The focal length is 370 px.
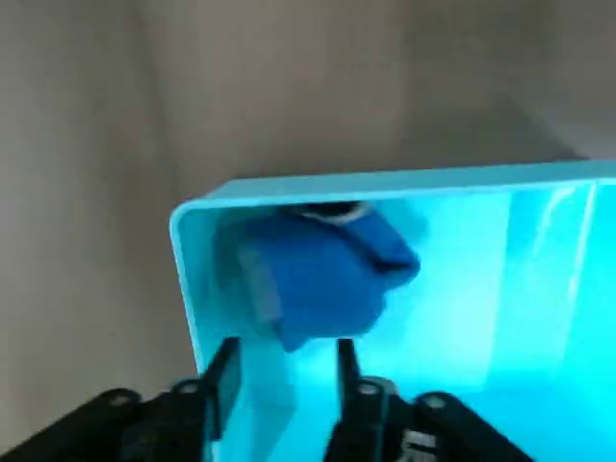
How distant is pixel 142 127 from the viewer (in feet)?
0.88

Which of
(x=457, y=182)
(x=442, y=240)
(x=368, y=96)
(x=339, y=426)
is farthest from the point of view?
(x=442, y=240)

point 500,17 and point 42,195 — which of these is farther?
point 42,195

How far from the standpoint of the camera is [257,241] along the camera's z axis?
0.808 ft

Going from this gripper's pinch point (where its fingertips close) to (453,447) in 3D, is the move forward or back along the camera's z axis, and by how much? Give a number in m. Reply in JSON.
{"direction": "back", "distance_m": 0.069}

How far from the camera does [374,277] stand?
0.844 feet

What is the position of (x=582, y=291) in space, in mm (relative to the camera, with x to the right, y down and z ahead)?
(223, 45, 302)

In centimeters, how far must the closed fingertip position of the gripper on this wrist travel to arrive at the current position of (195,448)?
7.9

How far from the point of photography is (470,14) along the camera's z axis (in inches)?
10.06

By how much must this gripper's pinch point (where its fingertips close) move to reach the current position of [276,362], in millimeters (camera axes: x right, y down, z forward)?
(-20, 56, 159)

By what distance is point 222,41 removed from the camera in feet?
0.83

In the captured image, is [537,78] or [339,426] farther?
[537,78]

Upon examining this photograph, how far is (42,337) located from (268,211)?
0.761 feet

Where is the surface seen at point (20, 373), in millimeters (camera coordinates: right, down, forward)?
(-258, 123, 330)

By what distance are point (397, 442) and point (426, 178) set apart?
0.16 m

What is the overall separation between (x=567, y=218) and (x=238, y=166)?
260mm

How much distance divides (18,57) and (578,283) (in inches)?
17.77

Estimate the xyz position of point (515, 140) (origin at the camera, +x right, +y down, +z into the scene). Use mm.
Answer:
(158, -74, 285)

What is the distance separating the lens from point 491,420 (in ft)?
1.01

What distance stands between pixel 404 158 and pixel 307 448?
24.1 centimetres

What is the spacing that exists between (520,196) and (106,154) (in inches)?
12.37

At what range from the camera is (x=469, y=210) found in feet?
0.95

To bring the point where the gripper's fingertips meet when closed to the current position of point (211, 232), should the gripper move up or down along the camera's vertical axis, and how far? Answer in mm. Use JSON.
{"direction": "up", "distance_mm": 53}

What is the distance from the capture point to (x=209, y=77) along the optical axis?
0.854 ft

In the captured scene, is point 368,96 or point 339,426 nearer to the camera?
point 339,426

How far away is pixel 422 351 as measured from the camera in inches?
12.78

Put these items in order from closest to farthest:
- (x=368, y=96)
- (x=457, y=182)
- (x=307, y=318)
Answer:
(x=457, y=182) → (x=307, y=318) → (x=368, y=96)
